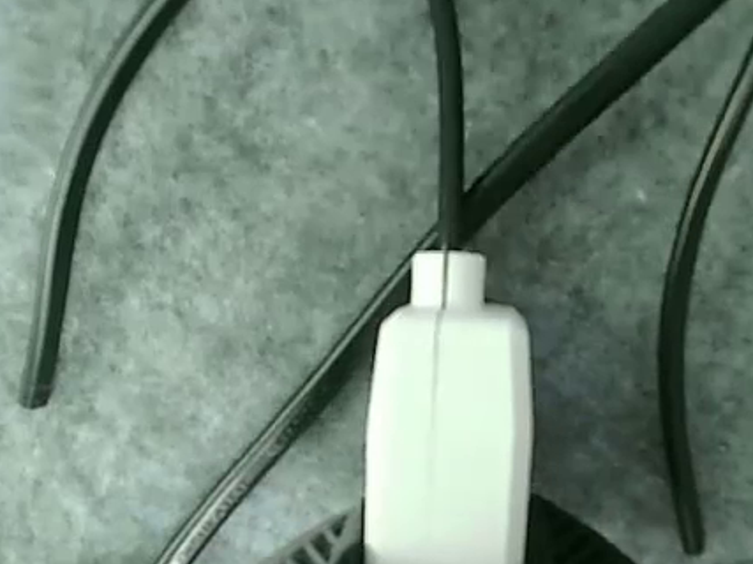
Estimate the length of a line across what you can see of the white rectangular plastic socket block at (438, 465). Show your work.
Actual size: about 2.1 cm
Edge pixels: (366, 463), (530, 468)
Size in pixels = sqrt((530 - 366)^2 + (468 - 463)^2) = 164 px
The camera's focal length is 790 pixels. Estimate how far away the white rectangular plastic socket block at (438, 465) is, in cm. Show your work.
Distance = focal length * actual size / size in pixels = 790 * 2.1 / 164 = 10.1 cm
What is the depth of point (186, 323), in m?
0.13
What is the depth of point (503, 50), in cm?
11.5
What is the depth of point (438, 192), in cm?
11.3
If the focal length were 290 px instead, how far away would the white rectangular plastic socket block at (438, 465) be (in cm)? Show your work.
Distance = focal length * actual size / size in pixels = 290 * 2.1 / 164 = 3.7 cm
